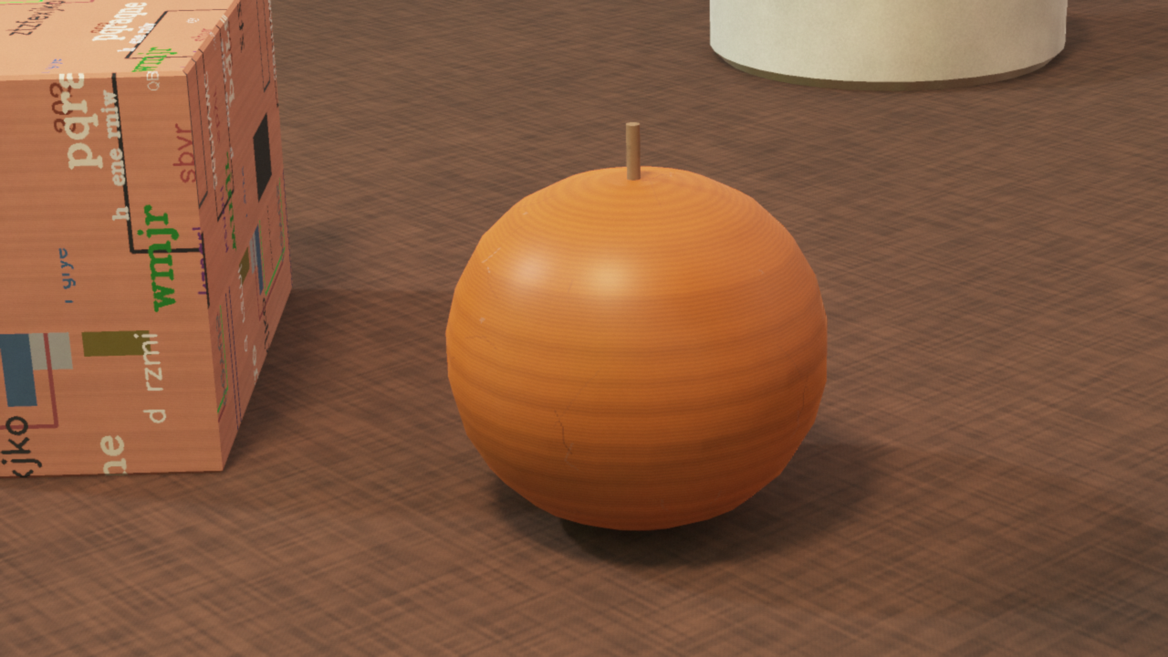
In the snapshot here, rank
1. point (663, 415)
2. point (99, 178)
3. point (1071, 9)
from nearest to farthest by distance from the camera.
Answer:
point (663, 415), point (99, 178), point (1071, 9)

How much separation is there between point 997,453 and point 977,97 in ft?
0.95

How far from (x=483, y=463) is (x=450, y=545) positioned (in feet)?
0.12

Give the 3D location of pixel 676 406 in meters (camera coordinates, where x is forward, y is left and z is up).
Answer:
(0.369, -0.016, -0.013)

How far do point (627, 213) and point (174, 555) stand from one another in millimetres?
106

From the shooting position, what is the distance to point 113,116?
40.8 centimetres

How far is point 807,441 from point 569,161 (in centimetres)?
22.0

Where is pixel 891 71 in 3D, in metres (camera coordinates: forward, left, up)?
(0.705, -0.100, 0.084)

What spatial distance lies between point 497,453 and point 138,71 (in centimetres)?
10.0

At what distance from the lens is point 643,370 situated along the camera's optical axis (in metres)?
0.37

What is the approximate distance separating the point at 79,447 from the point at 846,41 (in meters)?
0.35

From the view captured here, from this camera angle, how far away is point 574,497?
382mm

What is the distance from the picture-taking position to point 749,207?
1.280 feet

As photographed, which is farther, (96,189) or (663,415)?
(96,189)

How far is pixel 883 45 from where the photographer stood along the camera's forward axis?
702 mm

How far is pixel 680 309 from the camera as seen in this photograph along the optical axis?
1.209ft

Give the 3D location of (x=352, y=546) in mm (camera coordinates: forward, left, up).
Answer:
(401, 43, -40)

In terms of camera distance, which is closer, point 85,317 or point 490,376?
point 490,376

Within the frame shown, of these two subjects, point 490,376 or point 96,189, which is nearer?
point 490,376

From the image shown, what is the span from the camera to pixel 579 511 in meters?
0.39

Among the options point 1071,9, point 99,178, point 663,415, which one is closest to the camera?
point 663,415

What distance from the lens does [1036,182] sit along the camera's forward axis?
608 mm

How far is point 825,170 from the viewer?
0.63 meters
